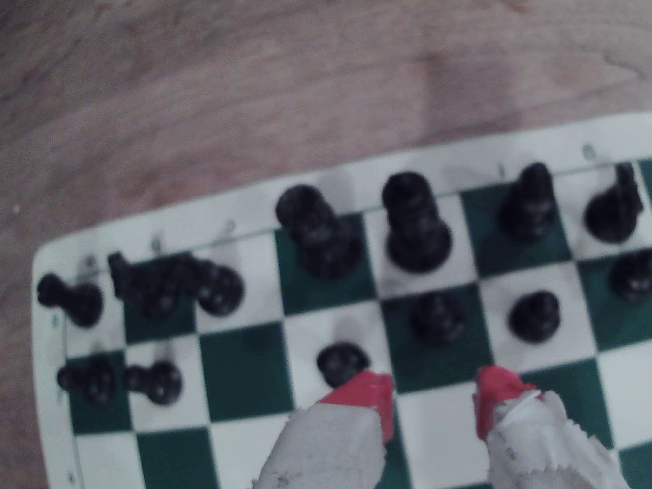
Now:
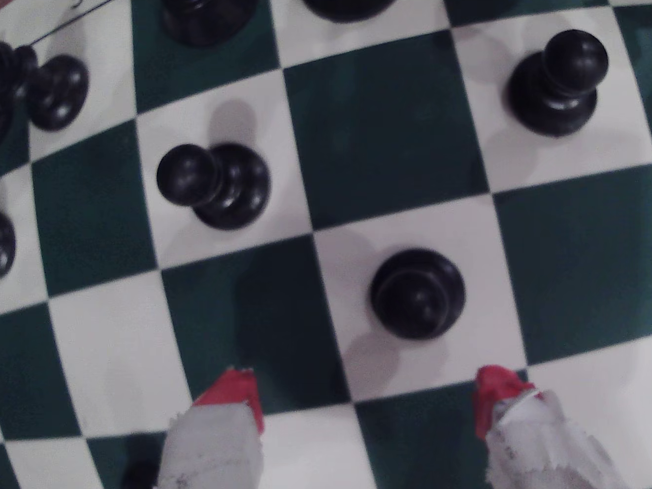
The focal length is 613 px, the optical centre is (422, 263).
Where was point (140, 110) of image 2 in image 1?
[286, 314]
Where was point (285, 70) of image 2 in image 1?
[381, 301]
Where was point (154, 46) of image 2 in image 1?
[293, 273]
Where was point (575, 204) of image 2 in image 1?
[546, 382]
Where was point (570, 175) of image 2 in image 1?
[544, 366]
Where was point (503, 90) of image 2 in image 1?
[507, 318]
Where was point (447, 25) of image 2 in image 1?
[476, 278]
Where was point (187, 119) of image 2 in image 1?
[319, 324]
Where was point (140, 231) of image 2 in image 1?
[285, 389]
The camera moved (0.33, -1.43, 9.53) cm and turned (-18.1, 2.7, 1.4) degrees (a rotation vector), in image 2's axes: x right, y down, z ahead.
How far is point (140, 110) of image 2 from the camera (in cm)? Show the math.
Match in image 1: (286, 314)
Lens distortion: too large to triangulate
Estimated depth ≈ 12.5 cm
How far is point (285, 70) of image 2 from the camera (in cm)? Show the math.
Match in image 1: (381, 301)
Lens distortion: too large to triangulate
Estimated depth ≈ 12.4 cm
